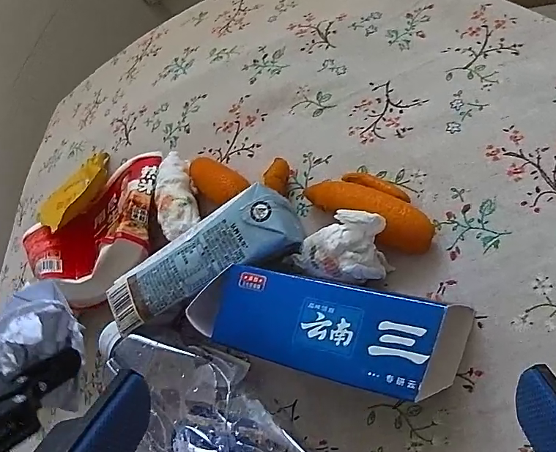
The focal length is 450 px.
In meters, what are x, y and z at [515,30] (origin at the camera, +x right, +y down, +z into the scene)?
(0.160, -0.140, 0.261)

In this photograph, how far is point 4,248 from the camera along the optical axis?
0.613 meters

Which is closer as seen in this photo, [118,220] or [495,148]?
[495,148]

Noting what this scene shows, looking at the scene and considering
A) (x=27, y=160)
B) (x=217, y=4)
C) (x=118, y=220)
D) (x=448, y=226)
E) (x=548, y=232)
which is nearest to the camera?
(x=548, y=232)

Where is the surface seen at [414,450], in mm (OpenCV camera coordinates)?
(63, 107, 188)

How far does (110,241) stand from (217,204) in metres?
0.077

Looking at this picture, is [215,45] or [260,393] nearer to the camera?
[260,393]

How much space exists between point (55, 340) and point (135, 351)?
53 millimetres

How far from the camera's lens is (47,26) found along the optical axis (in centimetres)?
73.1

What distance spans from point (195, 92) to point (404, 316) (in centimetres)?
28.9

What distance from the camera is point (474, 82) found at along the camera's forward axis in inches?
10.20

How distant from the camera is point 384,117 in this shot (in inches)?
11.12

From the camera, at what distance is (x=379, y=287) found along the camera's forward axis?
0.231 meters

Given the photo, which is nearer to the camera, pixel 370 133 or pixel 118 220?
pixel 370 133

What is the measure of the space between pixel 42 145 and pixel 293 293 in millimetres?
485

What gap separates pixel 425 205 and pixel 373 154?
0.166 ft

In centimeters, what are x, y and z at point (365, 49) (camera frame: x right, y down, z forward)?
(6.3, -13.4, 31.8)

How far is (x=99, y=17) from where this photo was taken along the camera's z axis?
85.9 centimetres

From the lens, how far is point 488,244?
213 millimetres

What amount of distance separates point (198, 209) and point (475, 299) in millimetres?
191

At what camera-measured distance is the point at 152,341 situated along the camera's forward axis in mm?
244

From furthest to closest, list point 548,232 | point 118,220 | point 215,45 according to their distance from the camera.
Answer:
1. point 215,45
2. point 118,220
3. point 548,232

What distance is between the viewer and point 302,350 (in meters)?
0.181
